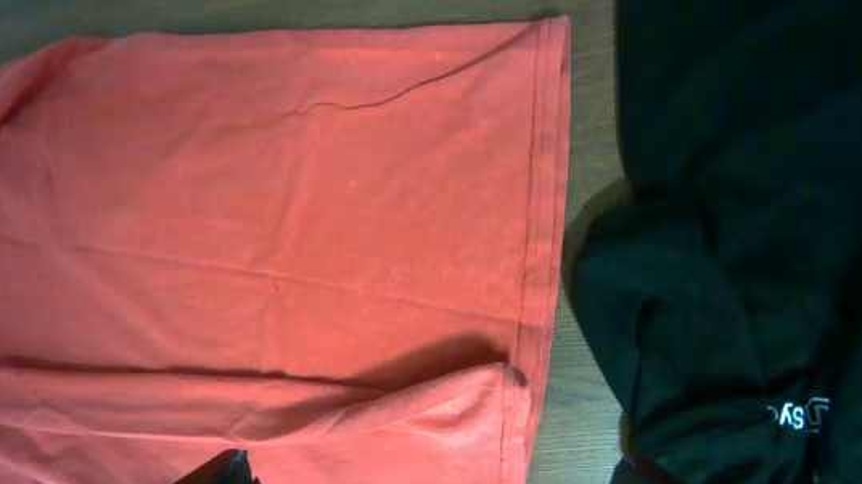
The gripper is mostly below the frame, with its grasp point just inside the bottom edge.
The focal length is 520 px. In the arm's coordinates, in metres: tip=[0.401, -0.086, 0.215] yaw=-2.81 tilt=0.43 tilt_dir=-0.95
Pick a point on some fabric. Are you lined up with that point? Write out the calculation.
Fabric: at (245, 214)
Going straight down, the gripper lands at: (479, 339)
Offset right in the picture ~ -0.149 m
Offset up in the picture ~ 0.076 m
Picture right, in the arm's axes = (cos(yaw), sin(yaw)) = (cos(-2.81), sin(-2.81)) = (-0.946, -0.326)
Picture up, in the arm's axes = (-sin(yaw), cos(yaw)) = (0.326, -0.946)
Move = offset right * picture right + offset up * picture up = -0.149 * (-0.946, -0.326) + 0.076 * (0.326, -0.946) = (0.166, -0.023) m
Goal = tip + move = (0.401, -0.086) + (0.166, -0.023) = (0.567, -0.109) m
Length of the move = sqrt(0.166**2 + (-0.023)**2) = 0.168 m
Lined up (within 0.02 m)? 0.168 >= 0.02, so no
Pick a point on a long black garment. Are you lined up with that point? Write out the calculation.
Long black garment: at (763, 278)
Going straight down, the gripper lands at: (479, 339)
Offset right in the picture ~ 0.150 m
Offset up in the picture ~ 0.037 m
Picture right, in the arm's axes = (cos(yaw), sin(yaw)) = (cos(-2.81), sin(-2.81)) = (-0.946, -0.326)
Picture up, in the arm's axes = (-sin(yaw), cos(yaw)) = (0.326, -0.946)
Move = offset right * picture right + offset up * picture up = 0.150 * (-0.946, -0.326) + 0.037 * (0.326, -0.946) = (-0.130, -0.084) m
Goal = tip + move = (0.401, -0.086) + (-0.130, -0.084) = (0.271, -0.170) m
Length of the move = sqrt((-0.130)**2 + (-0.084)**2) = 0.155 m
Lined up (within 0.02 m)? 0.155 >= 0.02, so no
